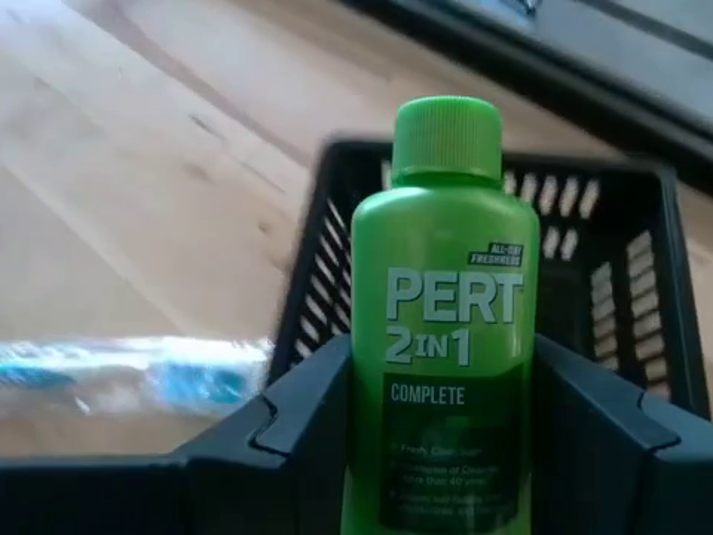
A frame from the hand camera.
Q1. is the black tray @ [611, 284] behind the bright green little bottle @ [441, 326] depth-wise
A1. Yep

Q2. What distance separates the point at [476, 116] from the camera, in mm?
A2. Around 89 millimeters

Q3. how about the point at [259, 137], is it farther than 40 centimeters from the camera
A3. Nope

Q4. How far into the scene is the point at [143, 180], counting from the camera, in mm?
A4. Around 232 millimeters

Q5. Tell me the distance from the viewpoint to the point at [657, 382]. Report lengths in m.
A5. Around 0.128 meters

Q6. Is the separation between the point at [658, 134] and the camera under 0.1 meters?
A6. Nope

